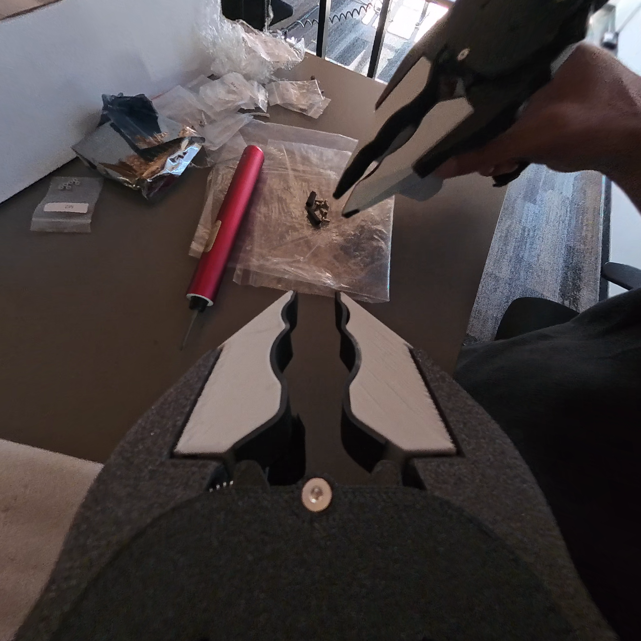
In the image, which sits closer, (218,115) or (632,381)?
(632,381)

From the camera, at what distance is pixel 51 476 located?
0.153 meters

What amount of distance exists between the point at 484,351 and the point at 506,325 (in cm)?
93.1

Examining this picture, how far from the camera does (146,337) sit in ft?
0.626

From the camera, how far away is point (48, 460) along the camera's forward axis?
0.156m

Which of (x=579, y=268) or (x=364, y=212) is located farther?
(x=579, y=268)

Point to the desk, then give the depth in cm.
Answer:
(86, 312), 19.3 cm

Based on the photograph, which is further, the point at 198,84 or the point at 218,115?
the point at 198,84

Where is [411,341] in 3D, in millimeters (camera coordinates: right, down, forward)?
(72, 17, 214)

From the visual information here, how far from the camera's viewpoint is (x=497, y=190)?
293 mm

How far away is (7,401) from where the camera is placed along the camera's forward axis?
0.166 m

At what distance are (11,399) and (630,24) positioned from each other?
225.66 inches

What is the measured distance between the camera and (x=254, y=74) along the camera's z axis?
0.303 meters

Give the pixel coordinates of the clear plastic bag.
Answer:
(312,242)

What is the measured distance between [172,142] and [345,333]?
260 mm

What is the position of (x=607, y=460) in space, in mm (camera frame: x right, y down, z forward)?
(163, 80, 153)

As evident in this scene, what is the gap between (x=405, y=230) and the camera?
0.257 m

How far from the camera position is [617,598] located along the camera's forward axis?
12.6 cm
